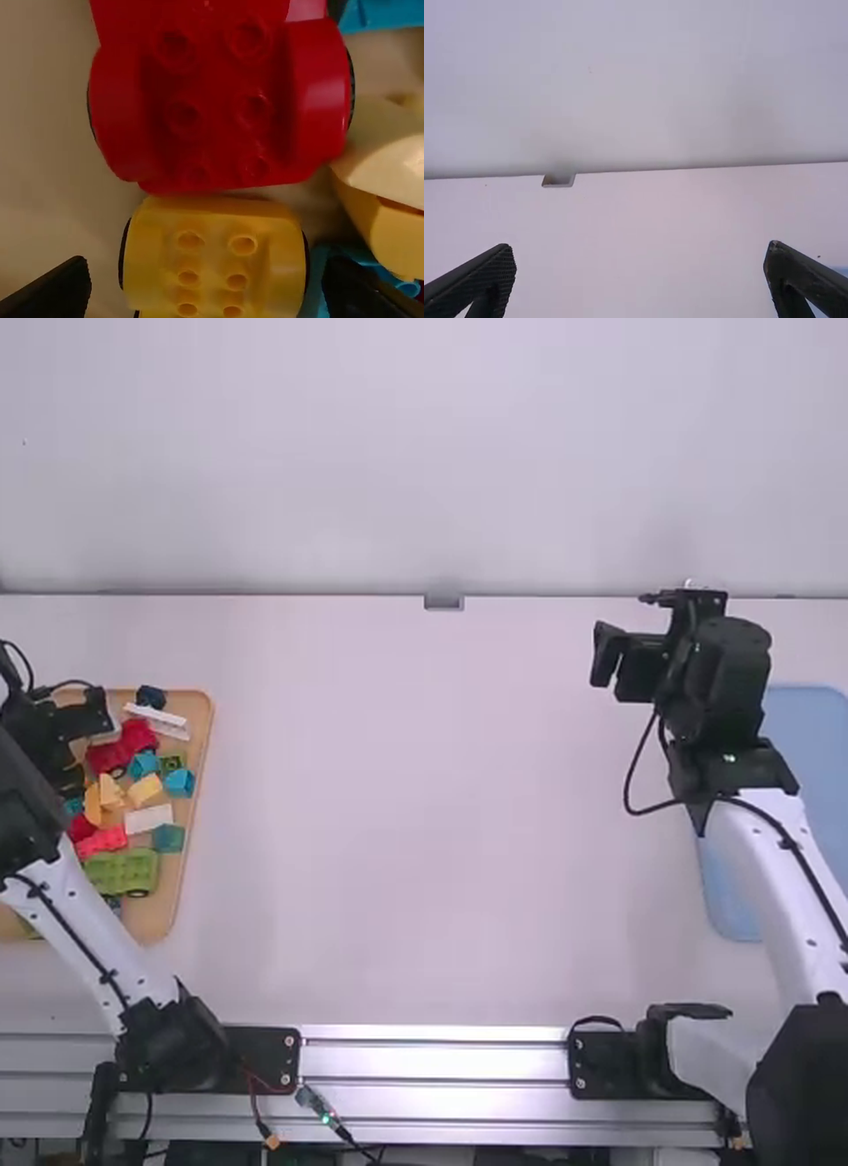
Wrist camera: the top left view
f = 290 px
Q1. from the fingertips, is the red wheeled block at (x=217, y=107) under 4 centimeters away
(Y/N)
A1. N

